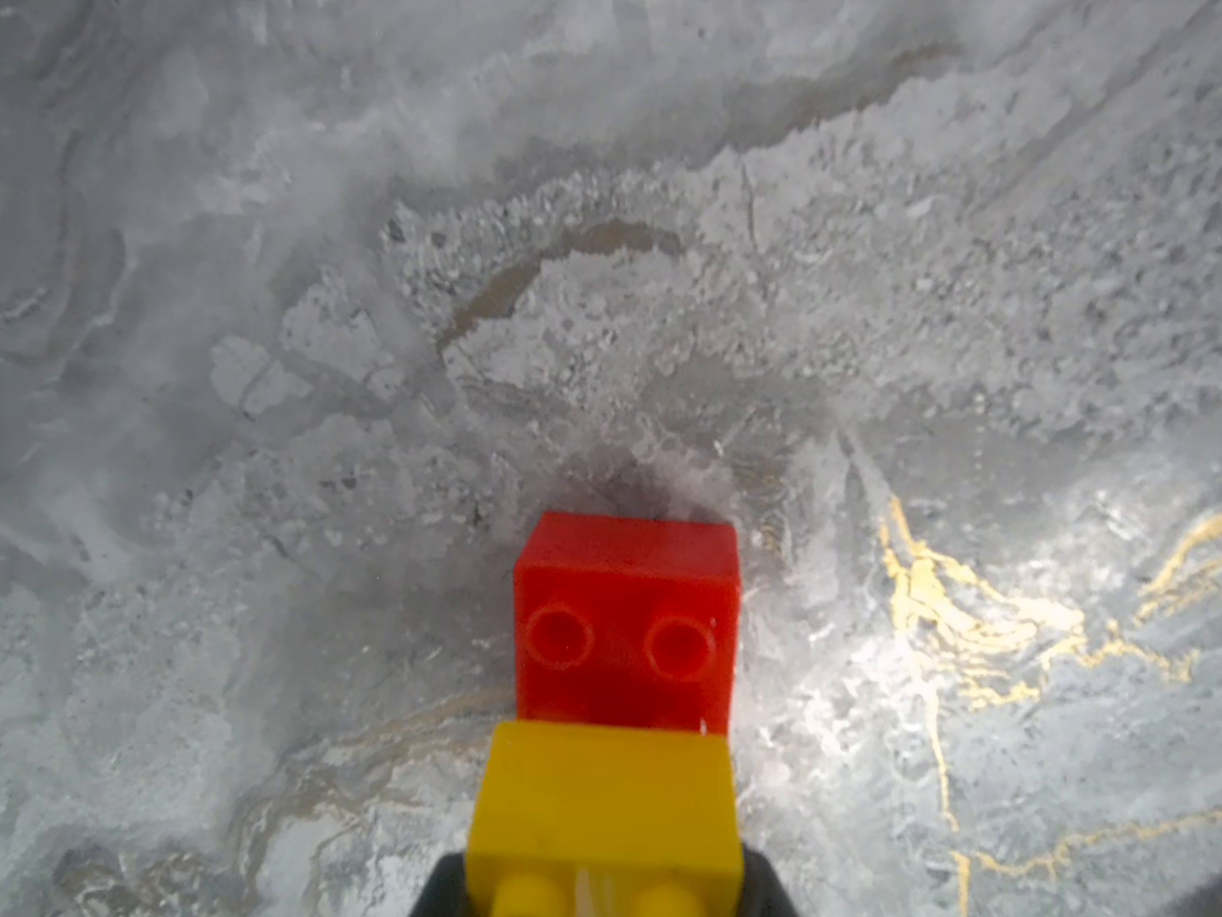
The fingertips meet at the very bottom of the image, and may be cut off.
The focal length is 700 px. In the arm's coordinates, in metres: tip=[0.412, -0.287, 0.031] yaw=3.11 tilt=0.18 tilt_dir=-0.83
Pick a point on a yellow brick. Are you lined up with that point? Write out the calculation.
Yellow brick: pixel (607, 853)
Going straight down, the gripper lands at: (609, 897)
Offset right in the picture ≈ 0.001 m
Offset up in the picture ≈ 0.013 m
Picture right, in the arm's axes = (cos(yaw), sin(yaw)) = (cos(3.11), sin(3.11)) = (-1.000, 0.032)
Picture up, in the arm's axes = (-sin(yaw), cos(yaw)) = (-0.032, -1.000)
Move = offset right × picture right + offset up × picture up = 0.001 × (-1.000, 0.032) + 0.013 × (-0.032, -1.000) = (-0.001, -0.013) m
Target = tip + move = (0.412, -0.287) + (-0.001, -0.013) = (0.411, -0.300) m
Distance to move = √((-0.001)² + (-0.013)²) = 0.013 m
Lined up (within 0.02 m)? 0.013 < 0.02, so yes
